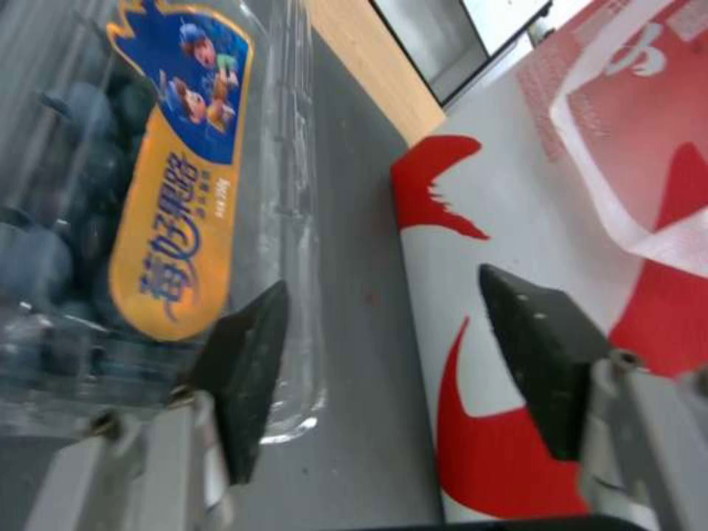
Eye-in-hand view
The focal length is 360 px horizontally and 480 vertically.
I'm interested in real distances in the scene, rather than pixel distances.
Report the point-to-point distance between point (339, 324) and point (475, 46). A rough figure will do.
3.44 meters.
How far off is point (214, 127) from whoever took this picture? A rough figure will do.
0.15 meters.
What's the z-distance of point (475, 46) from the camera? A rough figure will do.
3.14 meters.
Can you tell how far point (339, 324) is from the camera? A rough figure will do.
0.24 meters.
